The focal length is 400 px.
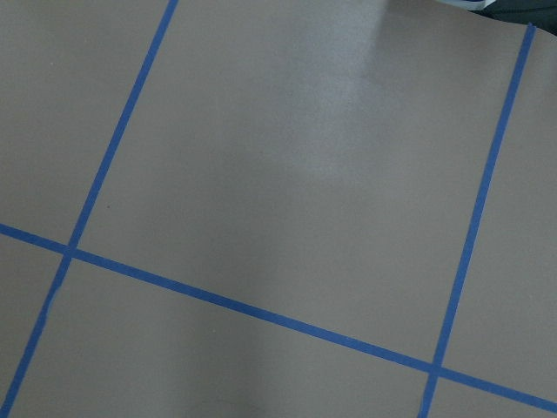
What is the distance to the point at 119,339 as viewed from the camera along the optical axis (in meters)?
0.412

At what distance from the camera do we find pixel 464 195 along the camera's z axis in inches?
17.31

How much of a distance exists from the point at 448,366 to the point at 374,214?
0.573ft

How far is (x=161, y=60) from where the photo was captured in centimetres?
45.0

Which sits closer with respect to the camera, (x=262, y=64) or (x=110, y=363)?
(x=110, y=363)

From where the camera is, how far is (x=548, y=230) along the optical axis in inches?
17.23

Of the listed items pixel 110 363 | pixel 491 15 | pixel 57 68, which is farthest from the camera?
pixel 491 15

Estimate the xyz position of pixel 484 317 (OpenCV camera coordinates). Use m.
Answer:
(0.218, 0.116, 0.424)

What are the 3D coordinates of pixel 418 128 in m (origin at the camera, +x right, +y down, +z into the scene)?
(0.156, -0.088, 0.448)

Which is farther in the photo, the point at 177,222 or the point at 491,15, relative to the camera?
the point at 491,15

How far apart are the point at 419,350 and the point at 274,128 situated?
0.924 feet

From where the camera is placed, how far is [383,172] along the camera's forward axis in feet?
1.445

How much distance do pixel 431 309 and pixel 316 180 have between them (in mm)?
183

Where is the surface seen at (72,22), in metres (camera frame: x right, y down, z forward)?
(-0.233, -0.210, 0.453)

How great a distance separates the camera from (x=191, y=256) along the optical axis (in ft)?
1.391

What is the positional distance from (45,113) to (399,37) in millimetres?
405

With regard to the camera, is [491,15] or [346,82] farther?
[491,15]

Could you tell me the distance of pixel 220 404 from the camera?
1.337 ft

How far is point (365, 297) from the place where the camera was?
424 mm

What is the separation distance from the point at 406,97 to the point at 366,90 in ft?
0.151

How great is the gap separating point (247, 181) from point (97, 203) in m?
0.162

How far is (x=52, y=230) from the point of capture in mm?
424

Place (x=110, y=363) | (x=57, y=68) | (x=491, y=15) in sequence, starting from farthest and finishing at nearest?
(x=491, y=15), (x=57, y=68), (x=110, y=363)
